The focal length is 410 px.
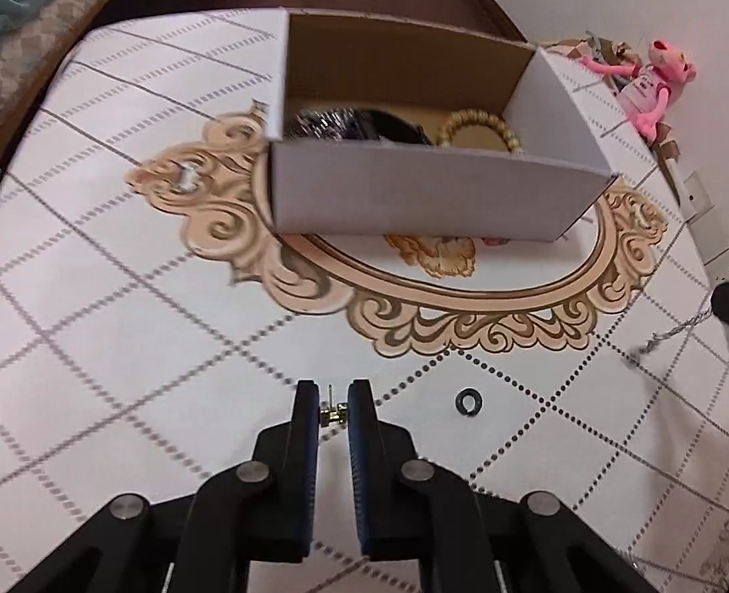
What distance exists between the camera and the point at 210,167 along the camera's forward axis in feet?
0.747

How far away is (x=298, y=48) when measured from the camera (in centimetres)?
22.5

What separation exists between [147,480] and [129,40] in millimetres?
361

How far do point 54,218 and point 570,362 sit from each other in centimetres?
32.2

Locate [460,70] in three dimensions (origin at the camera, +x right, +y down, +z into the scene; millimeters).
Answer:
(71, -158, 252)

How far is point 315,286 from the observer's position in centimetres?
20.8

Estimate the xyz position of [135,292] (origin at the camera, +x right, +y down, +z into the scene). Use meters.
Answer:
(-0.118, -0.001, 0.188)

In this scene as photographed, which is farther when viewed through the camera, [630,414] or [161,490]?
[630,414]

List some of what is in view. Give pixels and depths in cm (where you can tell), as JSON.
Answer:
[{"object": "chain", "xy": [672, 332]}, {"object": "small black ring", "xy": [468, 401]}, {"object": "wooden bead bracelet", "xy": [479, 128]}, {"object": "small gold earring", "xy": [329, 417]}, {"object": "white cardboard box", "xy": [432, 195], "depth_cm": 19.6}, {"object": "patterned table", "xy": [113, 338], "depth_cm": 17.6}]

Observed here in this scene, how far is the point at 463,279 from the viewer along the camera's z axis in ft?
0.741

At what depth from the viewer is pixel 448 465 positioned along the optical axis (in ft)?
0.597

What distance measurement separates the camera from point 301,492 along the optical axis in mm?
71

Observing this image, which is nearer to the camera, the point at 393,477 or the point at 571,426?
the point at 393,477

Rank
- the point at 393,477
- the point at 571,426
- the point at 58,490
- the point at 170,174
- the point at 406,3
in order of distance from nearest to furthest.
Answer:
1. the point at 393,477
2. the point at 58,490
3. the point at 571,426
4. the point at 170,174
5. the point at 406,3

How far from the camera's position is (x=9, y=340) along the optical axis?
160 millimetres

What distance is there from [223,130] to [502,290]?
0.202 meters

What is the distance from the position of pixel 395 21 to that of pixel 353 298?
0.573ft

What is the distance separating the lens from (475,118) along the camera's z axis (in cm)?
27.8
